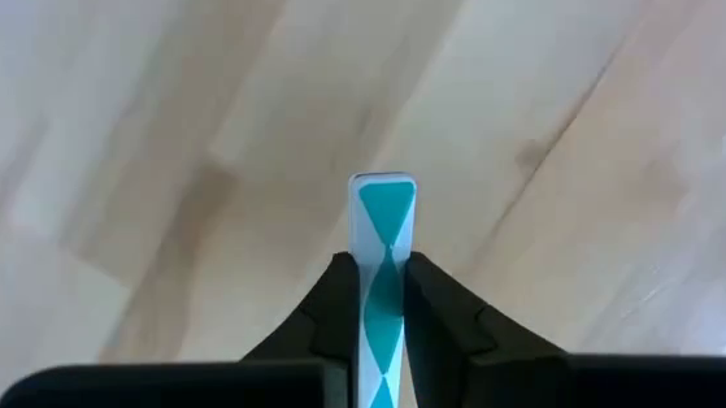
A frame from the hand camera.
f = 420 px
1. What distance is the point at (x=701, y=246) from the camera at? Use metres.
0.134 m
2. How far from the camera would you say the point at (x=91, y=242) is? Use metres.
0.123 m
3. How far from the camera would you say the point at (x=575, y=254) is? Use metres.
0.132 m
4. Less than 0.25 m from the camera: is that where the point at (x=52, y=69) is? (yes/no)
yes
5. Estimate the camera's range to the point at (x=357, y=218). Use metres.
0.094 m
6. How far is the point at (x=575, y=254) away from the point at (x=357, y=218)? Use metres.
0.077 m
7. From where this photo was taken, how far away is the point at (x=707, y=99)? Use metres.
0.126 m
8. What's the straight distance from the point at (x=707, y=99) over to the point at (x=91, y=242)? Use metres.
0.186 m
